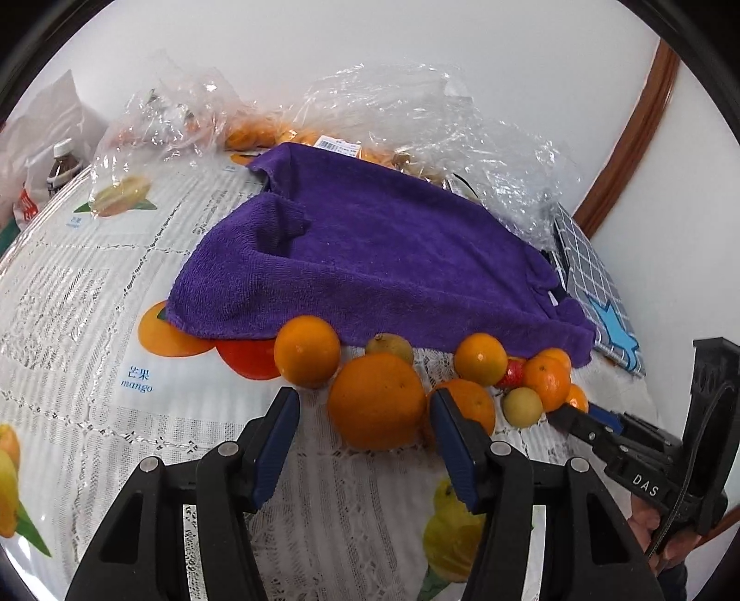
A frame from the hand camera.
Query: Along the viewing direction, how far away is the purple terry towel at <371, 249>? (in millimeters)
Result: 221 millimeters
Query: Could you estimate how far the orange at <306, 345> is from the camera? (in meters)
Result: 0.119 meters
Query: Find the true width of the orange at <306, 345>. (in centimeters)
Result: 2.9 centimeters
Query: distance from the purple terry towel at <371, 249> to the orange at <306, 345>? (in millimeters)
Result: 125 millimeters
